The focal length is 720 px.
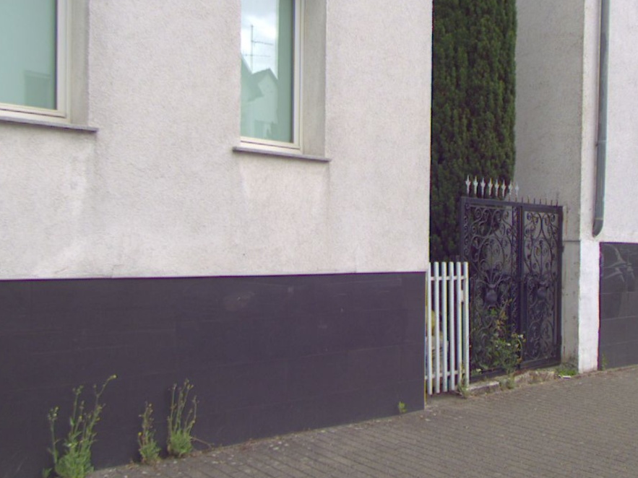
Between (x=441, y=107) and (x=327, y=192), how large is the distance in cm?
255

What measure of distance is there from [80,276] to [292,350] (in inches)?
65.4

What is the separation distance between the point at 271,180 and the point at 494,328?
3.31 metres

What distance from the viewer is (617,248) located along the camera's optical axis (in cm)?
858

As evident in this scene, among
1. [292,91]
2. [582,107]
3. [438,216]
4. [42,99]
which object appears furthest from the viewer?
[582,107]

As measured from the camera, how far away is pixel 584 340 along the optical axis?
8.08m

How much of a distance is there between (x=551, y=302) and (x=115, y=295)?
5.57 metres

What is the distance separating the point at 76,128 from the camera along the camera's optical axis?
422cm

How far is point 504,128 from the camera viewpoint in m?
7.49

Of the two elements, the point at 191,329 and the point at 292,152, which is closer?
the point at 191,329

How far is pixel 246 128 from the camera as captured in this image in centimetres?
530

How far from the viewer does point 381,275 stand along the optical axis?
5.79 metres

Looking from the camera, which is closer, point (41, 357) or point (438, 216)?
point (41, 357)

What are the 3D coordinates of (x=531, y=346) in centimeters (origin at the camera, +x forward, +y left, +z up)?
(799, -240, -117)

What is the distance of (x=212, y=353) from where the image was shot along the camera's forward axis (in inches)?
188

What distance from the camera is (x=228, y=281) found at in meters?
4.85

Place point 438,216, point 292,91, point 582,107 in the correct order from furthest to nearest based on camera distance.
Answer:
1. point 582,107
2. point 438,216
3. point 292,91

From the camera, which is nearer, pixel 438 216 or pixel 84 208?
pixel 84 208

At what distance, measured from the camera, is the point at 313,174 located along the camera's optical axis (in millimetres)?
5348

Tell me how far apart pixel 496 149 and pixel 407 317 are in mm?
2388

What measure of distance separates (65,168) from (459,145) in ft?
14.4

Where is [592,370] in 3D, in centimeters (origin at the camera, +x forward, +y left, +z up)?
(807, -312, -144)

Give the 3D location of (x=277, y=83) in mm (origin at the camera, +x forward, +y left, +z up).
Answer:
(5502, 313, 1139)
